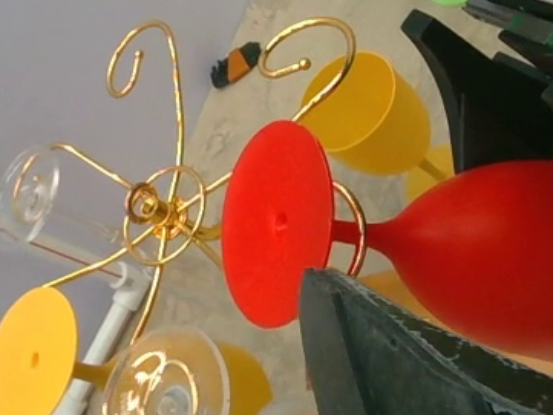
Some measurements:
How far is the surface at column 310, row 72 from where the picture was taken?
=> About 772 mm.
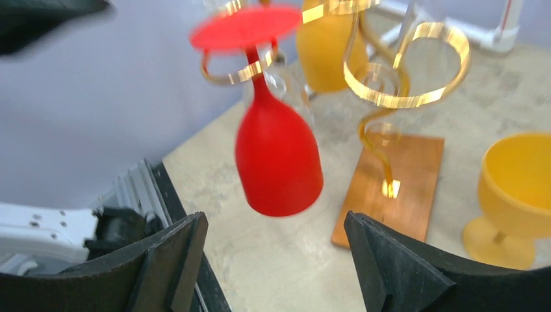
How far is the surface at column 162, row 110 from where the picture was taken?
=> About 660 mm.
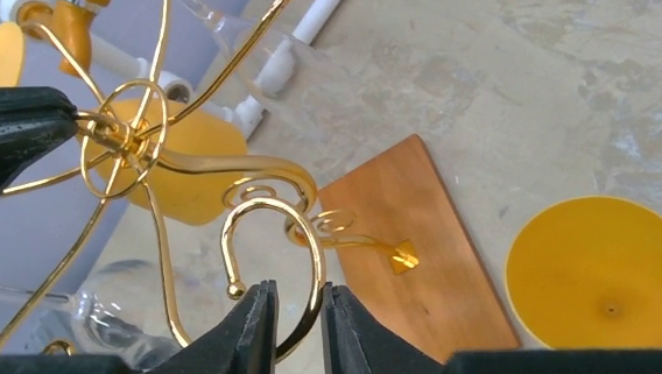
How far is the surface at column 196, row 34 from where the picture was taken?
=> About 715 mm.
